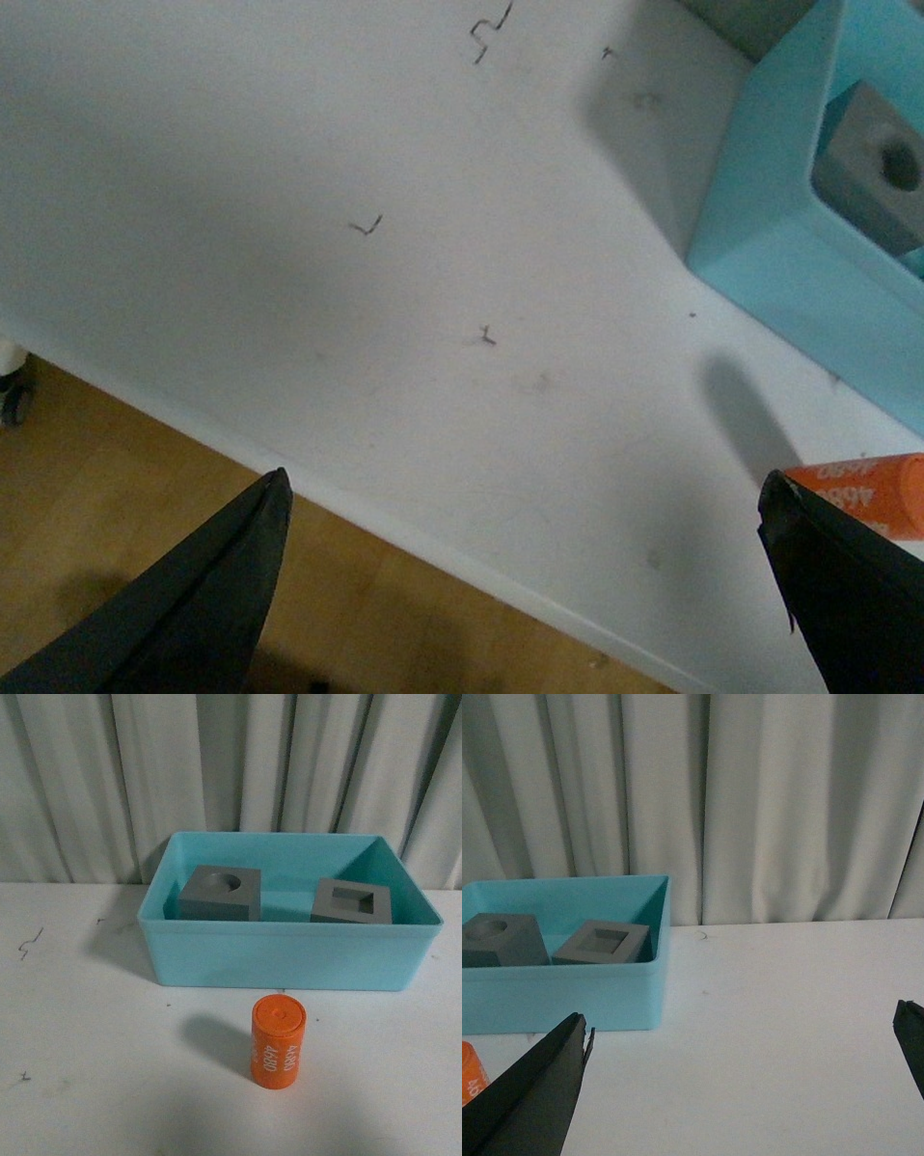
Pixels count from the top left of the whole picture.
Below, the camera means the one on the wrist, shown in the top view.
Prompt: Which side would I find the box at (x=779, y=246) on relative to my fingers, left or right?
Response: right

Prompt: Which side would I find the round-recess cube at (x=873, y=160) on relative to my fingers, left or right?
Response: right

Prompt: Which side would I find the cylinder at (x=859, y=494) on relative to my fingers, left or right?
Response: right

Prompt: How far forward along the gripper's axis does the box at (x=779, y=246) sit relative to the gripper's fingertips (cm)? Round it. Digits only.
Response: 25

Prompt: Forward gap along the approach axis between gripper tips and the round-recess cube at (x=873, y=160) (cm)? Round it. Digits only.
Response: 31

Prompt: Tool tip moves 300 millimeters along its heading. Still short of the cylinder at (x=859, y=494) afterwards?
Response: No.

